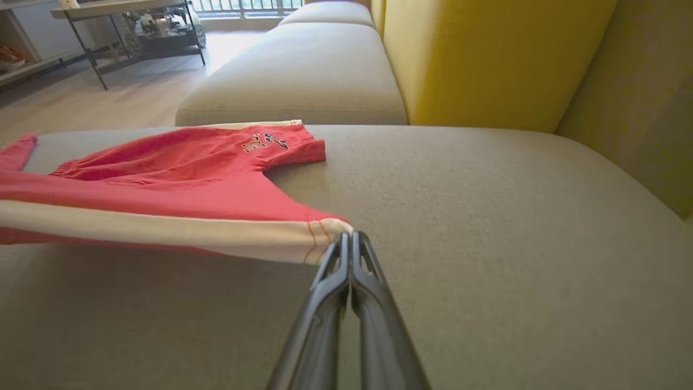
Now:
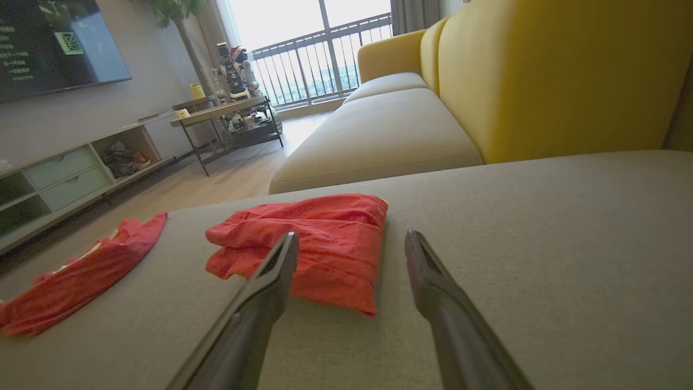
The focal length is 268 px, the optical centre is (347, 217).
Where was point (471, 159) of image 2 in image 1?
[395, 116]
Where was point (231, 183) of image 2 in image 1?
[136, 103]
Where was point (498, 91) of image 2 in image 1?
[430, 48]
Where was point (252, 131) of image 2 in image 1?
[166, 39]
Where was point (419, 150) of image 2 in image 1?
[347, 98]
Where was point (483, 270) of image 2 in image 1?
[369, 233]
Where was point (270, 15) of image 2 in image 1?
out of view
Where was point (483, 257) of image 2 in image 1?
[372, 220]
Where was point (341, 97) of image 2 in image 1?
[279, 16]
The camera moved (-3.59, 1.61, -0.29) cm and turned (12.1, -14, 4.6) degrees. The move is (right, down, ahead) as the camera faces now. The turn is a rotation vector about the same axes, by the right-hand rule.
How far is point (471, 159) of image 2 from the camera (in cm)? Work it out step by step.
In image 1: (395, 116)
Lens distortion: small
With the camera's turn undone = (395, 116) rotated by (-12.1, 14, -4.6) degrees = (456, 166)
Disparity in x = 456 − 471 = -15 px
Pixels from centre = 456 − 347 = 109 px
Depth = (focal length × move right − pixels from centre × move ahead) ÷ disparity = (268 × (-3.59) − 109 × (-0.29)) ÷ (-15) = (-962.12 − (-31.61)) ÷ (-15) = -930.51 ÷ (-15) = 62.0 cm
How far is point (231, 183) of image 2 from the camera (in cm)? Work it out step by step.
In image 1: (136, 103)
Lens distortion: small
With the camera's turn undone = (136, 103) rotated by (-12.1, 14, -4.6) degrees = (230, 187)
Disparity in y = 187 − 183 = 4 px, too small to triangulate
Depth ≈ 193.1 cm
